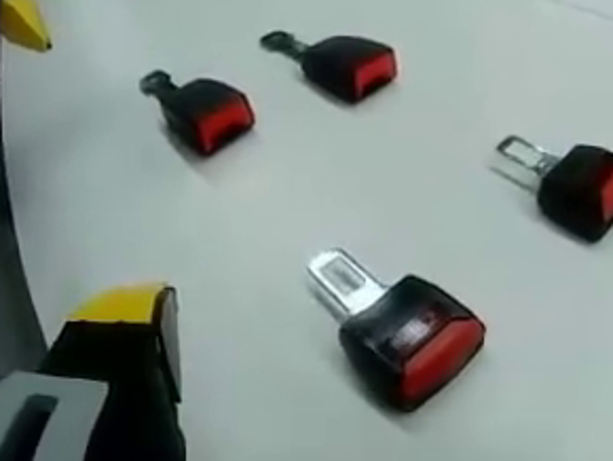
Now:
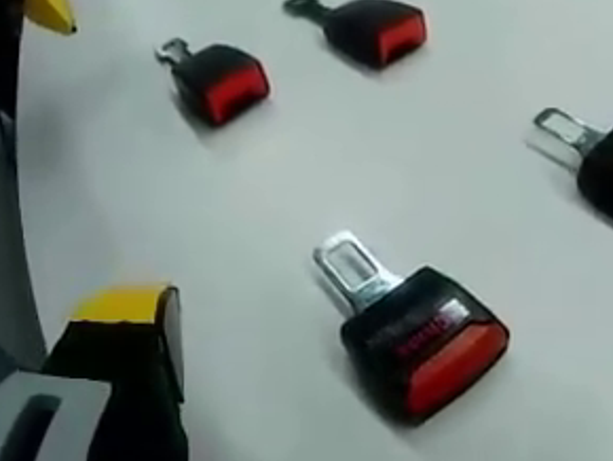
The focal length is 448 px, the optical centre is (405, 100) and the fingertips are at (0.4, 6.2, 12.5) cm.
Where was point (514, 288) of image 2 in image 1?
[486, 292]
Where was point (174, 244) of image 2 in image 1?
[173, 263]
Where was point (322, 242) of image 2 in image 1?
[314, 258]
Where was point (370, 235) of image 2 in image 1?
[357, 251]
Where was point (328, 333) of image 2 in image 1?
[325, 335]
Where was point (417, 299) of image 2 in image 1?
[405, 301]
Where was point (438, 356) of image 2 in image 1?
[426, 348]
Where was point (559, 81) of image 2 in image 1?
[518, 111]
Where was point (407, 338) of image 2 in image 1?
[399, 334]
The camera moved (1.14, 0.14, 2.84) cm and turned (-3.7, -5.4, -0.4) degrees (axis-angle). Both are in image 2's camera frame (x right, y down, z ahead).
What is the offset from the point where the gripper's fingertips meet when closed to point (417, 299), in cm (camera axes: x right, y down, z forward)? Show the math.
In image 1: (405, 301)
Lens distortion: too large to triangulate
Depth by eye ≈ 15.1 cm
Right of the camera ≈ 0.4 cm
Down from the camera ≈ 7.2 cm
Offset = (right, down, depth) − fingertips = (0.4, 7.2, 15.1) − (0.4, 6.2, 12.5) = (0.0, 1.0, 2.6) cm
Would closing now pinch that exact spot? no
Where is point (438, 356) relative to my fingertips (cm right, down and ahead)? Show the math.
In image 1: (426, 348)
Lens distortion: noticeable, but triangulation still works here
With the camera's turn undone = (426, 348) rotated by (3.7, 5.4, 0.4) degrees = (466, 314)
Parallax in y = 314 − 356 = -42 px
Pixels from centre = 314 − 100 = 214 px
Depth = (focal length × move down − pixels from centre × move ahead) / parallax = (448 × 0.14 − 214 × 2.84) / (-42) = (62.72 − 607.76) / (-42) = -545.04 / (-42) = 13.0 cm
Right of the camera ≈ 1.1 cm
Down from the camera ≈ 8.4 cm
Offset = (right, down, depth) − fingertips = (1.1, 8.4, 13.0) − (0.4, 6.2, 12.5) = (0.7, 2.2, 0.5) cm
Would closing now pinch that exact spot? no
